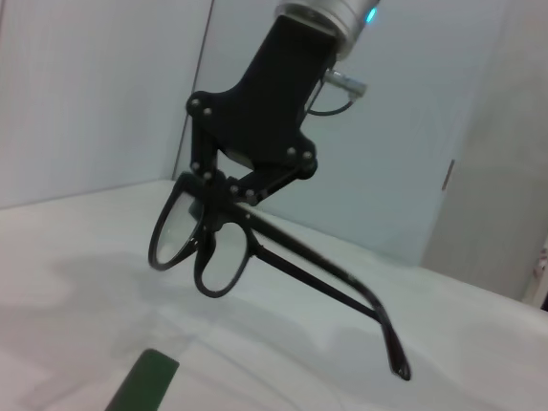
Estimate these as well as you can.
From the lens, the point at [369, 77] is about 79 cm away.
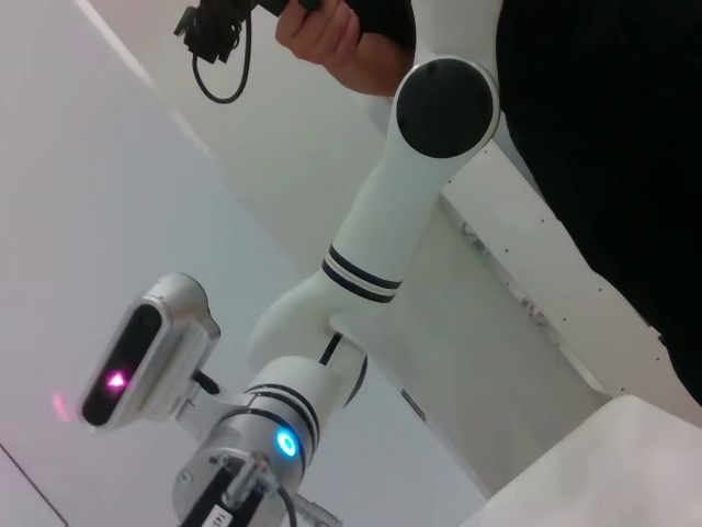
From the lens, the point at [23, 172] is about 73 cm away.
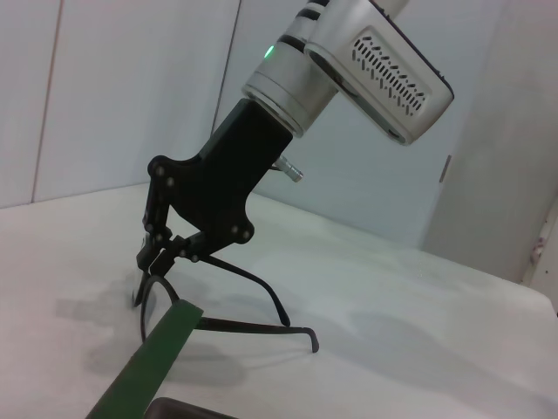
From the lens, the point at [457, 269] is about 79 cm away.
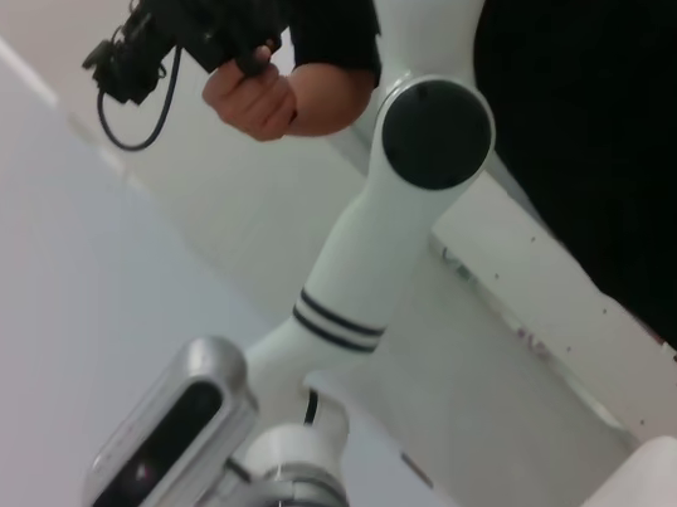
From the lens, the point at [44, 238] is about 71 cm away.
